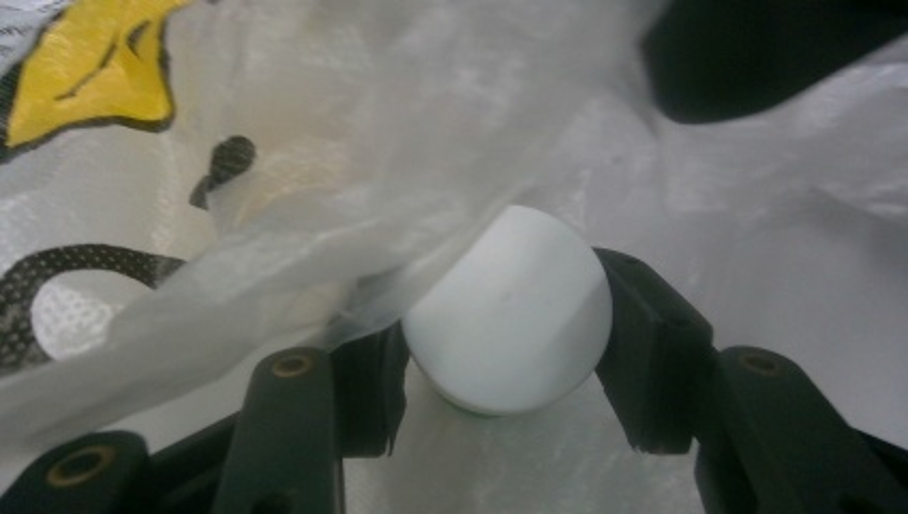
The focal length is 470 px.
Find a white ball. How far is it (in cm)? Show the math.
Location: (508, 326)
Edge pixels: (447, 398), (590, 247)
Size in pixels = √((590 - 447)² + (398 - 247)²) = 208 px
Physical size ≈ 3.4 cm
Distance = focal length · physical size / size in pixels = 470 · 3.4 / 208 = 7.7 cm
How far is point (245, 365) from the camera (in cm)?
12.7
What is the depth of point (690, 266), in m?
0.16
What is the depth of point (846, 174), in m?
0.19
